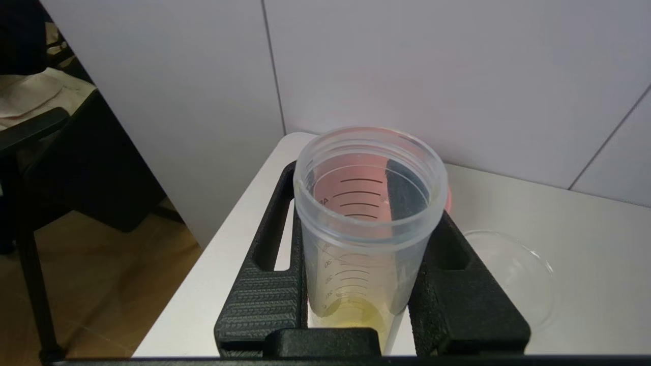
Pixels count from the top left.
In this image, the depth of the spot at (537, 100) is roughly 13.7 in.
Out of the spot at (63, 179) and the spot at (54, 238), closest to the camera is the spot at (63, 179).
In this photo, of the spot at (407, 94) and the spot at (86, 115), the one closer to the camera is the spot at (407, 94).
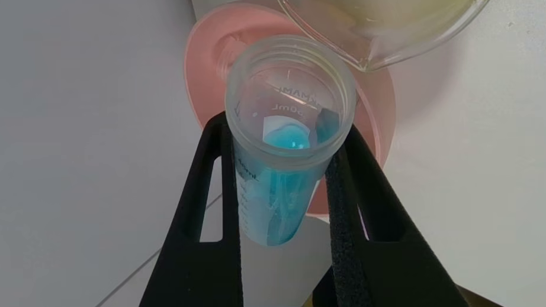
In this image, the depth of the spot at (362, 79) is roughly 7.3 in.
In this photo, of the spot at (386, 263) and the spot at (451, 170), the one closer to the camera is the spot at (386, 263).
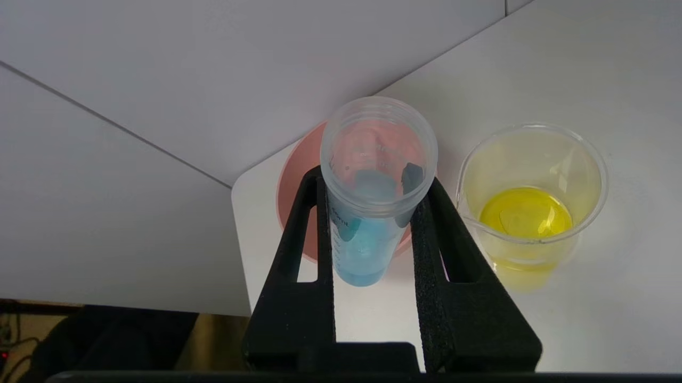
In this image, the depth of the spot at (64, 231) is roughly 17.5 in.
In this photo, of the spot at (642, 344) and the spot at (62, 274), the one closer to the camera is the spot at (642, 344).
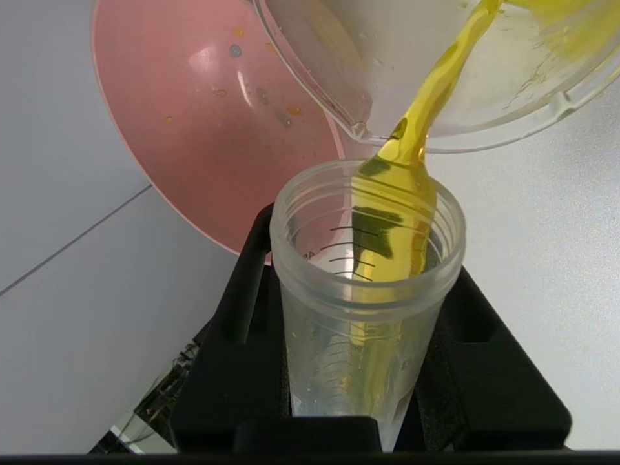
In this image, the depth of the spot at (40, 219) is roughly 12.1 in.
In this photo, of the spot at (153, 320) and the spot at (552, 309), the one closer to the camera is the spot at (552, 309).
